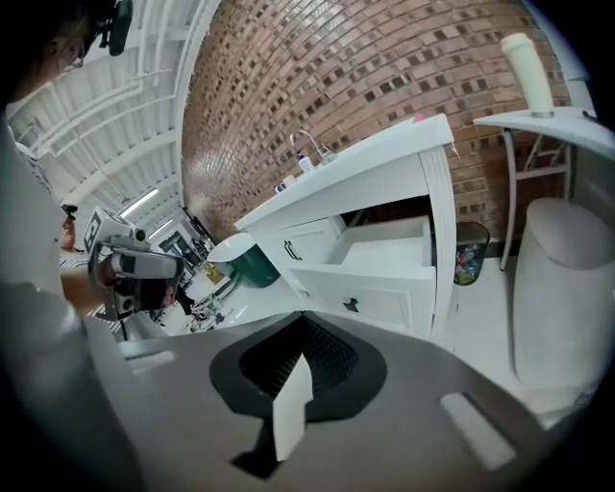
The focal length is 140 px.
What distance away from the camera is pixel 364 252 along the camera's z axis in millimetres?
451

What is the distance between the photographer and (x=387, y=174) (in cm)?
28.8

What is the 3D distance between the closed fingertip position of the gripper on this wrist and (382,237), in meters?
0.400

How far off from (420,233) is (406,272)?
0.204 meters

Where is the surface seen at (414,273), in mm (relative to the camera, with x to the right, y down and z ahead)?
(178, 55, 198)

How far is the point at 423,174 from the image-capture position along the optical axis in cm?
24.0

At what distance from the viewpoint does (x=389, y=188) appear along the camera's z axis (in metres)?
0.305

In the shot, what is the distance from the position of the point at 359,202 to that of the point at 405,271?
0.745 feet

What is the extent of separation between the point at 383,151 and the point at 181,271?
1.290 feet

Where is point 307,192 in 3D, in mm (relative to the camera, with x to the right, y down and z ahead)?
(11, -139, 420)

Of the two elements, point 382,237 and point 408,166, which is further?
point 382,237

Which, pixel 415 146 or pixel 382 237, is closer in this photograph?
pixel 415 146

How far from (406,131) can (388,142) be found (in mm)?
41

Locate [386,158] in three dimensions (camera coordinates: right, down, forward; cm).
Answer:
(16.5, -16.4, 24.7)

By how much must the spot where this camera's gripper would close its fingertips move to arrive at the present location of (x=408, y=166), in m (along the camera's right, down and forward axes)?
(0.228, -0.207, 0.143)

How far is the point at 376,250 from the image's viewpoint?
425 mm

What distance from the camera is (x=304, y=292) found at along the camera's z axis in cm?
103.6

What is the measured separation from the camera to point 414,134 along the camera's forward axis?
0.189m

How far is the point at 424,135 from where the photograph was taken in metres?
0.179

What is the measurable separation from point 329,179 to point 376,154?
0.132 meters

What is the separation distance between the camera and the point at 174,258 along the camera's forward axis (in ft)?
0.467

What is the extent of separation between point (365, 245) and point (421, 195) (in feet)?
0.776
